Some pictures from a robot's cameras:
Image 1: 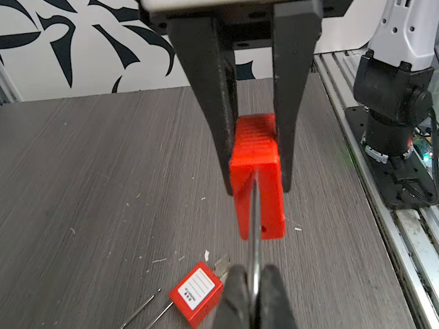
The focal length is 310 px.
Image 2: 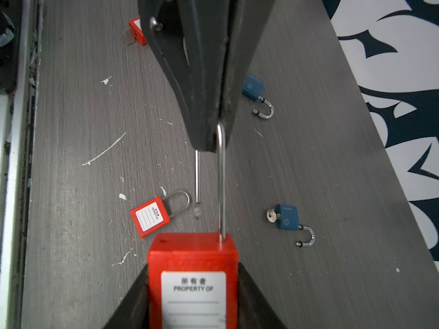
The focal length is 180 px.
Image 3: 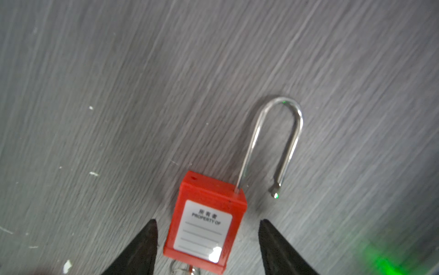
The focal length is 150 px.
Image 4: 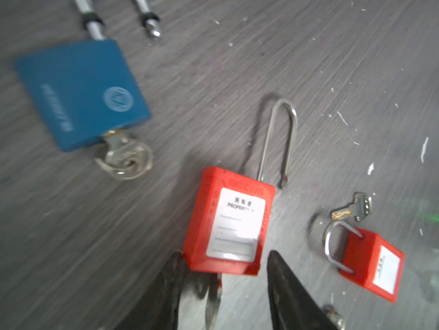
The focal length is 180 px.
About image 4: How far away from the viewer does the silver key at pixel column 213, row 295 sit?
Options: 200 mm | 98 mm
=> 98 mm
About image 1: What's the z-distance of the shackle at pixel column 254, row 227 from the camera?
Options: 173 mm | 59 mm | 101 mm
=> 101 mm
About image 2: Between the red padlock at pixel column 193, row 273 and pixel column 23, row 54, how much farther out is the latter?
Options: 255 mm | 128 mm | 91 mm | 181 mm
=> 181 mm
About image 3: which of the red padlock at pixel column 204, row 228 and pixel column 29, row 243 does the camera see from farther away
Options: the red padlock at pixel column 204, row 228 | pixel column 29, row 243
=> pixel column 29, row 243
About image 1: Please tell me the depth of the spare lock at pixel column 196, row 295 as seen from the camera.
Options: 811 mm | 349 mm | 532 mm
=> 349 mm
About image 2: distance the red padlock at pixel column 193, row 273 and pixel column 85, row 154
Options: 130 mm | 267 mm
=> 267 mm
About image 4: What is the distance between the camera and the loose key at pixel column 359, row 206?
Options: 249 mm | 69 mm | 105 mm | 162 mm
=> 162 mm
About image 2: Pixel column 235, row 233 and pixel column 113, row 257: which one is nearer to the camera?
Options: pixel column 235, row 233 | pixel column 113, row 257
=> pixel column 113, row 257
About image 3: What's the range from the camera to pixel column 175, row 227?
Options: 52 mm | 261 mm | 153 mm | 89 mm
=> 89 mm
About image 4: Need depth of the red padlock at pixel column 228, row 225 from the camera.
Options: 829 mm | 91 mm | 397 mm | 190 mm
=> 91 mm
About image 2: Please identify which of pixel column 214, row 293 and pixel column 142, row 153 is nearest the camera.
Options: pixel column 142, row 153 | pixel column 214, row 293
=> pixel column 214, row 293
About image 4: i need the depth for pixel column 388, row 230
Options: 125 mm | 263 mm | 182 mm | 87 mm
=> 182 mm
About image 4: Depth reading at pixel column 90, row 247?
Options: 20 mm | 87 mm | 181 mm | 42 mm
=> 87 mm
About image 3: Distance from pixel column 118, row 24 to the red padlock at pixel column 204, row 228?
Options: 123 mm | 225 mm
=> 123 mm
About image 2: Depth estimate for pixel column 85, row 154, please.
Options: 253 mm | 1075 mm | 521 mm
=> 253 mm
